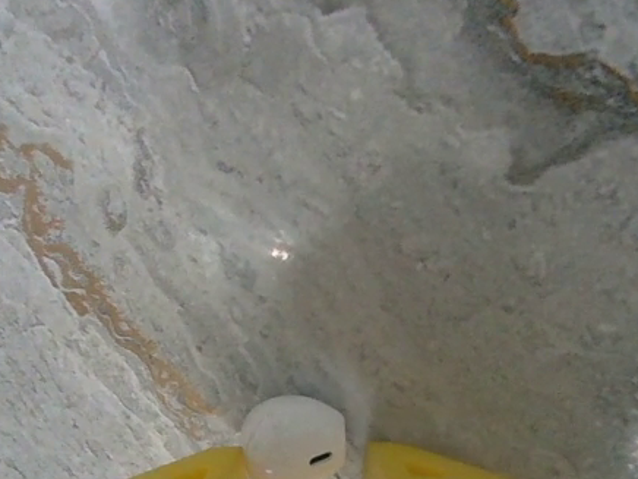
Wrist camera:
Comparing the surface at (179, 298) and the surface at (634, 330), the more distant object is the surface at (179, 298).
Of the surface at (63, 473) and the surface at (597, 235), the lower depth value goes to the surface at (597, 235).
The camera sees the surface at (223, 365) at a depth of 9.7 cm.
